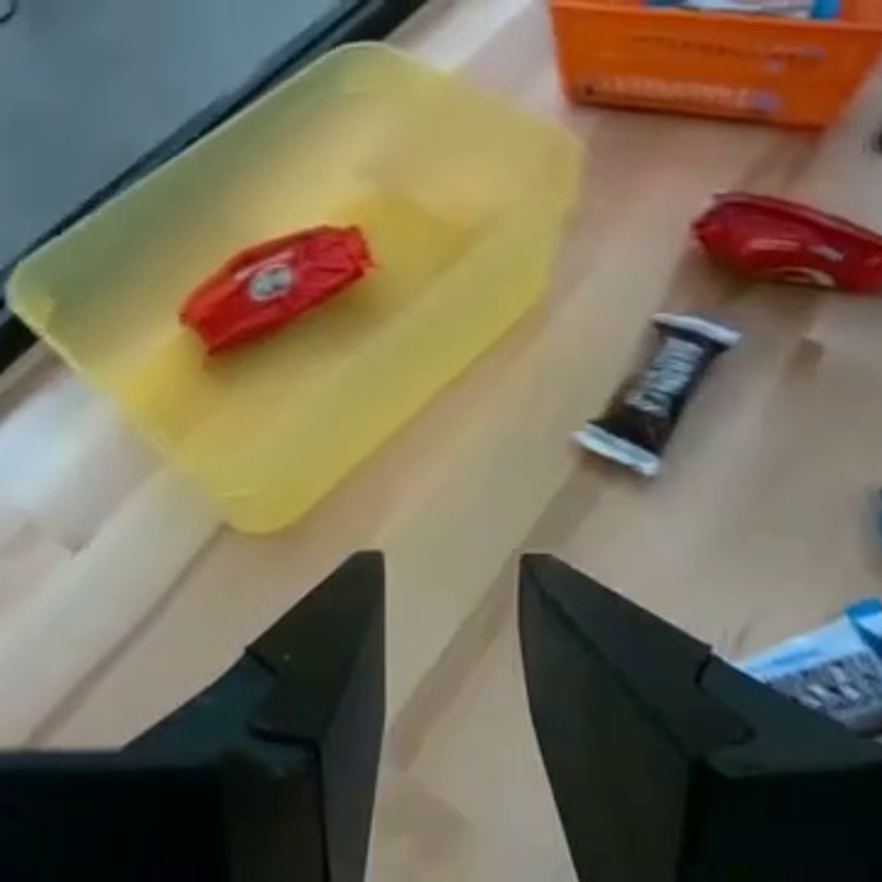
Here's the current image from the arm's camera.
**Question:** Suppose the dark brown candy bar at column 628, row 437 slid a tiny bit left within the picture. Would its on-screen distance from the red candy at column 763, row 233 grow?
**Answer:** yes

**Question:** Tapping the dark brown candy bar on its left side as the camera sees it: will that move the dark brown candy bar away from the red candy at column 763, row 233?
**Answer:** no

**Question:** If each object's y is its pixel distance from the top edge of the image, which is farther from zero, the red candy at column 763, row 233 or the dark brown candy bar?
**Answer:** the dark brown candy bar

